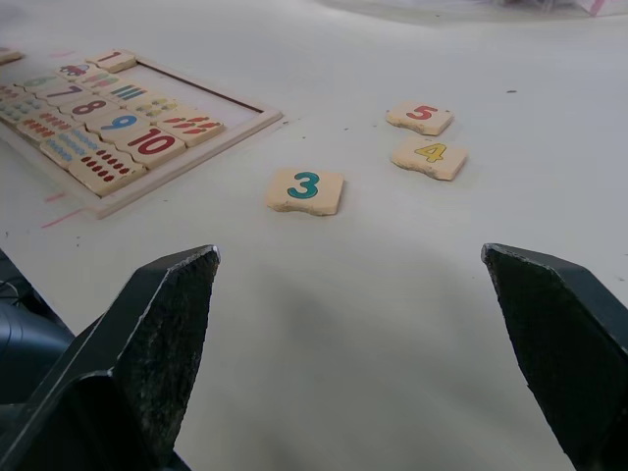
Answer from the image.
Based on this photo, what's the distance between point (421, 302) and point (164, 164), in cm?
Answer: 15.4 centimeters.
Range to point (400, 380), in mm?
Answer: 121 millimeters.
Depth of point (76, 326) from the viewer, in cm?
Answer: 14.1 centimeters.
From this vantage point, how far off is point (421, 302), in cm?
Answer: 14.2 centimeters.
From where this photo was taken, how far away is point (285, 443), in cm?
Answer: 11.0 centimeters.
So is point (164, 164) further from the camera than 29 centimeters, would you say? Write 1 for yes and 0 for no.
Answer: 0
